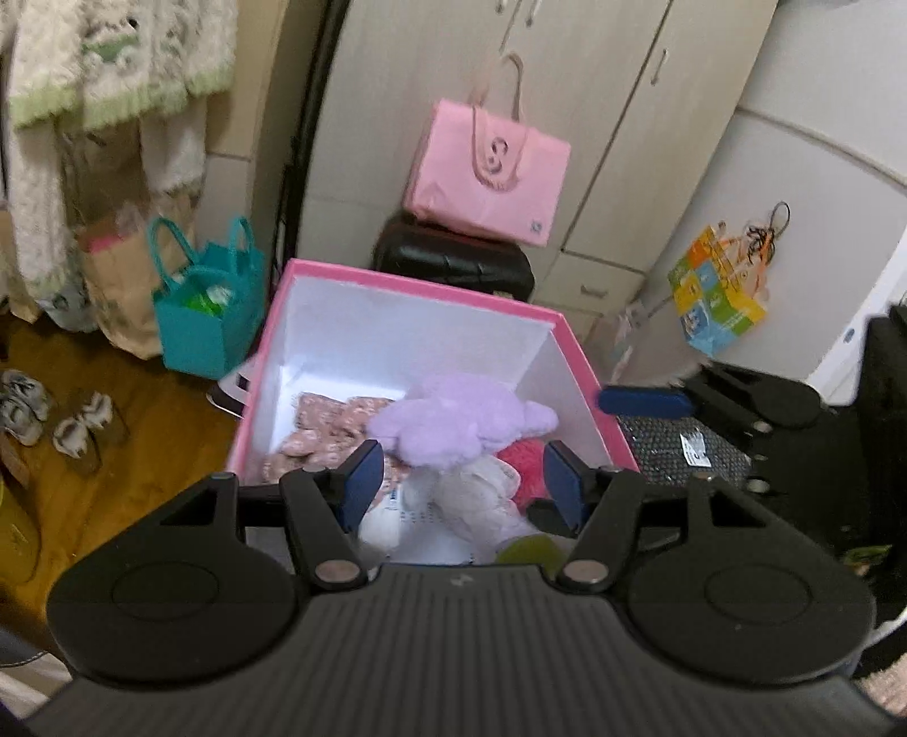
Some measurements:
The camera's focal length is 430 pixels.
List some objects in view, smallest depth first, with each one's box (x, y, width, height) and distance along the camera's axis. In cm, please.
1. purple plush toy: [367, 374, 191, 97]; 23.2 cm
2. red plush toy: [496, 439, 53, 75]; 27.9 cm
3. white storage box: [228, 260, 409, 224]; 29.9 cm
4. brown paper bag: [79, 195, 113, 164]; 68.8 cm
5. teal bag: [147, 217, 118, 162]; 76.1 cm
6. pink tote bag: [404, 53, 166, 194]; 83.9 cm
7. black suitcase: [372, 215, 163, 87]; 85.2 cm
8. colorful gift bag: [668, 226, 99, 131]; 85.3 cm

